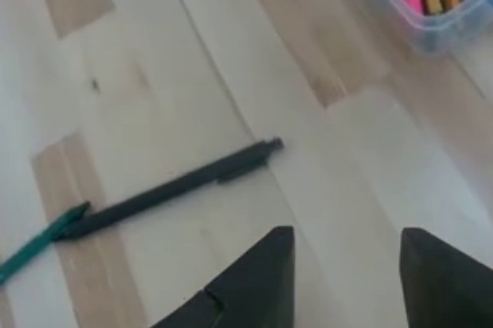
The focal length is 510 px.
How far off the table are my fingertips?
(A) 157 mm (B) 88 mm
A
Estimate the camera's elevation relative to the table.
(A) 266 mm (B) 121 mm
A
